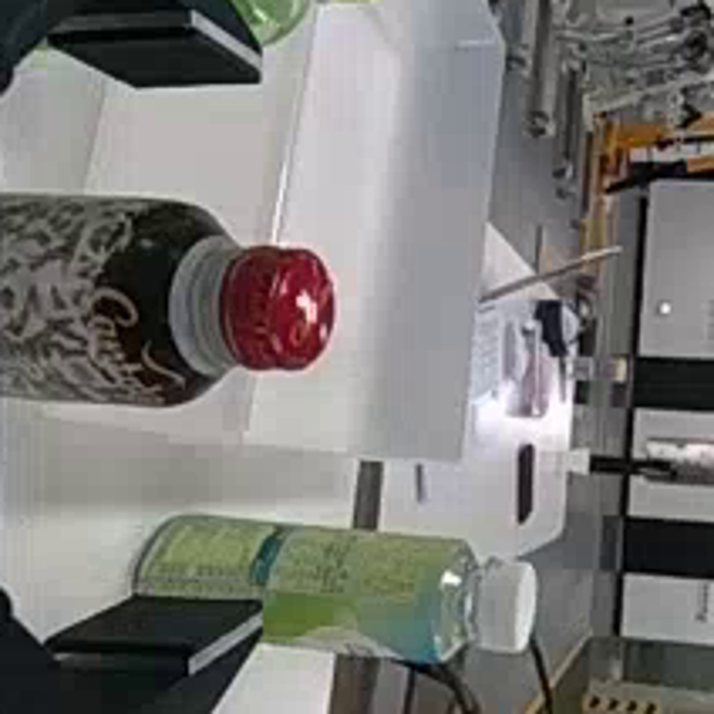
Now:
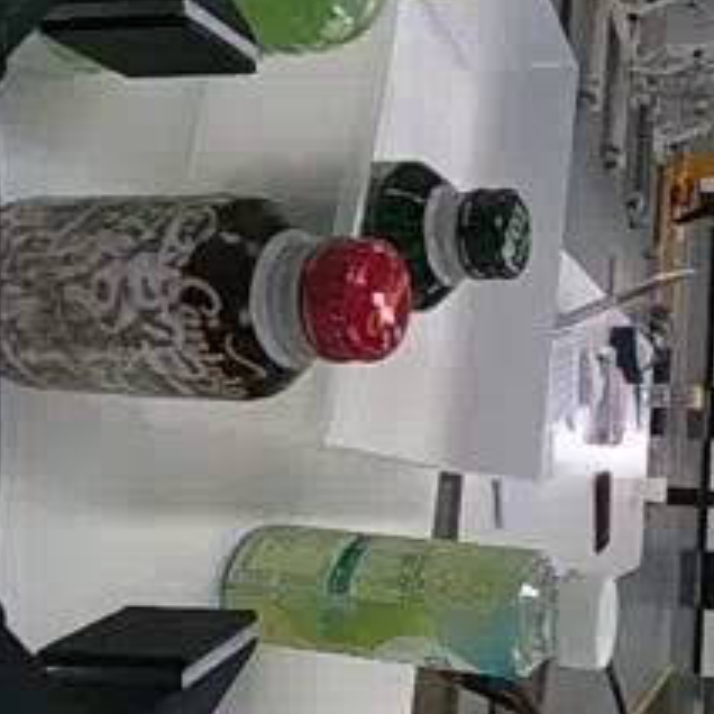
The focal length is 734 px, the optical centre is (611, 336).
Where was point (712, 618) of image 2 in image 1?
[632, 581]
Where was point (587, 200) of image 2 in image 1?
[515, 169]
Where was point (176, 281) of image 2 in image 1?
[90, 291]
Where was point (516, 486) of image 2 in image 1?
[439, 468]
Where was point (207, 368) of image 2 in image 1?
[123, 378]
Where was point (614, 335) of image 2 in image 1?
[540, 308]
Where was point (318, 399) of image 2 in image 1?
[237, 399]
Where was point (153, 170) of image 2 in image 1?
[56, 155]
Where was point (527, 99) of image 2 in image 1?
[453, 80]
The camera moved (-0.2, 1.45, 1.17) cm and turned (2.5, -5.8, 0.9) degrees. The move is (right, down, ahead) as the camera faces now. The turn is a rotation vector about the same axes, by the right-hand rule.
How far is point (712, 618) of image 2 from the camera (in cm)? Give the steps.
Match in image 1: (632, 581)
Lens distortion: small
Corrected for the turn = (632, 581) rotated by (-2.5, 5.8, -0.9) degrees = (712, 618)
Parallax in x = 712 − 712 = 0 px, too small to triangulate
Estimated depth ≈ 1017.9 cm
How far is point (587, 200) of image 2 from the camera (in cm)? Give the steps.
Match in image 1: (515, 169)
Lens distortion: small
Corrected for the turn = (515, 169) rotated by (-2.5, 5.8, -0.9) degrees = (588, 205)
Parallax in y = 205 − 200 = 5 px, too small to triangulate
Estimated depth ≈ 415.3 cm
